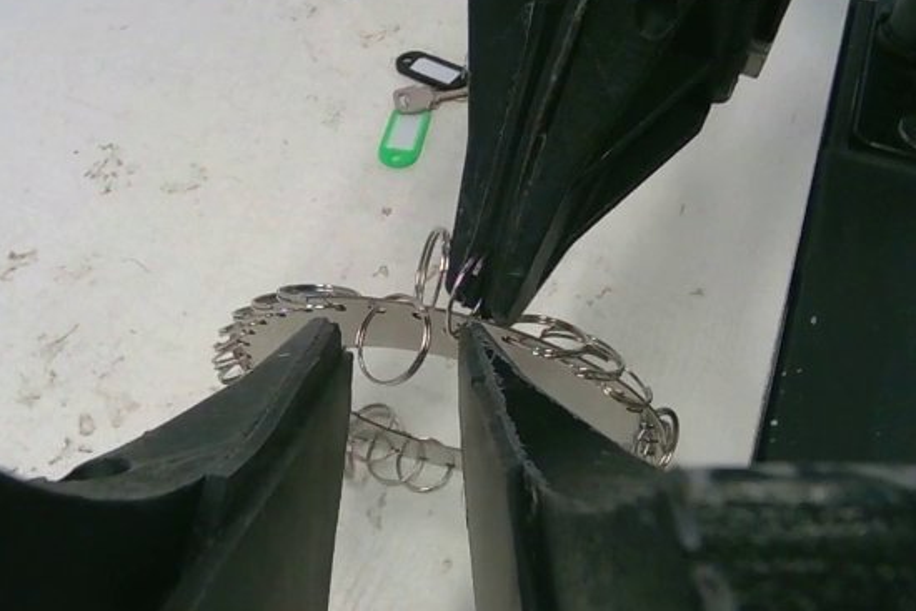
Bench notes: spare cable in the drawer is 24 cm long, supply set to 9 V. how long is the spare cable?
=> 24 cm
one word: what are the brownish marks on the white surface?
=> stains
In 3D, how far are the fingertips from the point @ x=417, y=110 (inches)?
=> 11.1 in
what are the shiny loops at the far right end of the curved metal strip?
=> metal split rings
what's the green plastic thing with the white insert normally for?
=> labelling keys
